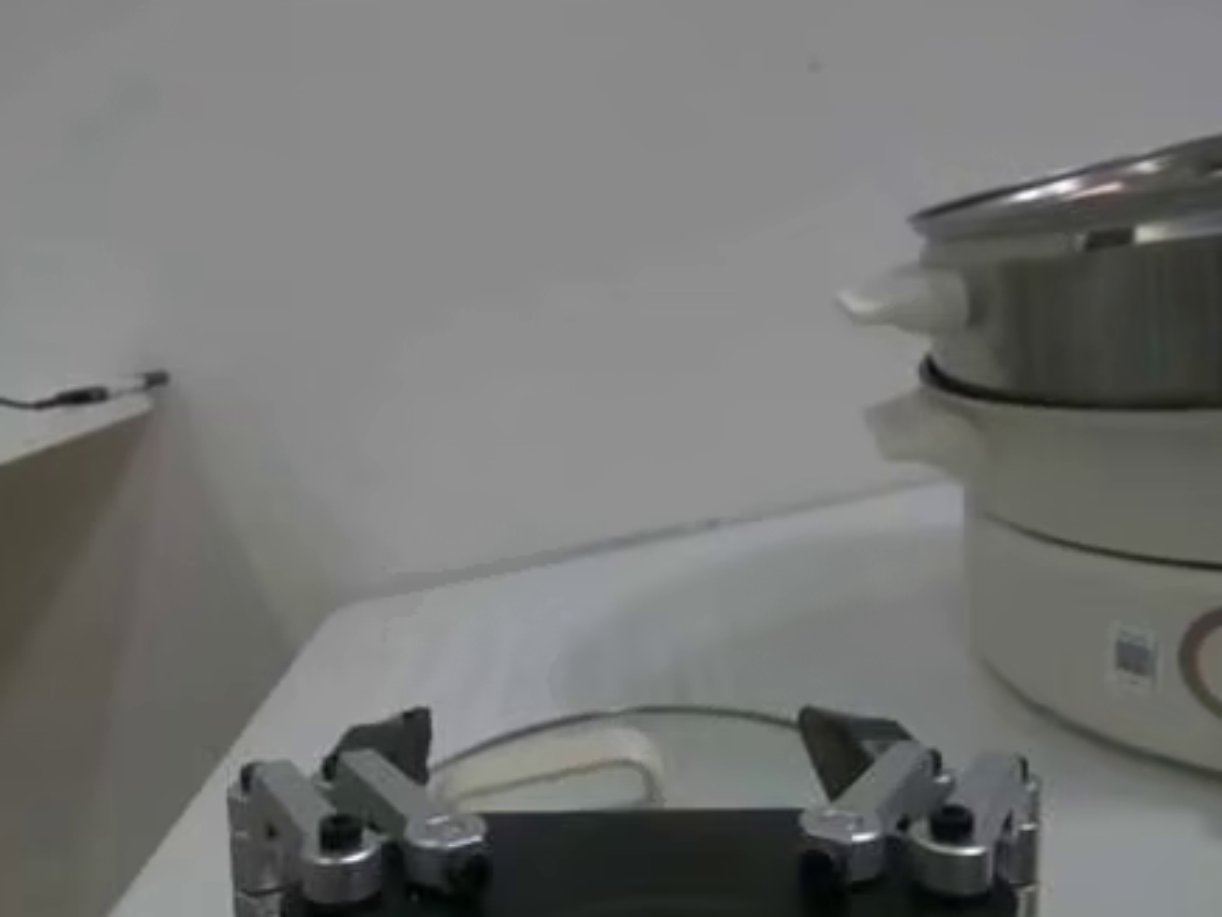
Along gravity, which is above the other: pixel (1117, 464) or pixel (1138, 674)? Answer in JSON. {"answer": "pixel (1117, 464)"}
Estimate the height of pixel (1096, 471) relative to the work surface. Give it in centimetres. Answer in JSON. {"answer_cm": 12.4}
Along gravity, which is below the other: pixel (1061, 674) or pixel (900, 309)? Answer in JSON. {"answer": "pixel (1061, 674)"}
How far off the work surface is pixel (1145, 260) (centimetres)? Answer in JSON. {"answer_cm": 19.7}
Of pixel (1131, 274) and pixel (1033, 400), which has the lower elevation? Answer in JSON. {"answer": "pixel (1033, 400)"}
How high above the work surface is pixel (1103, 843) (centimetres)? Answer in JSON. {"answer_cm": 0.0}
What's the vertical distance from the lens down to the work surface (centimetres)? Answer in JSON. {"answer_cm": 24.1}
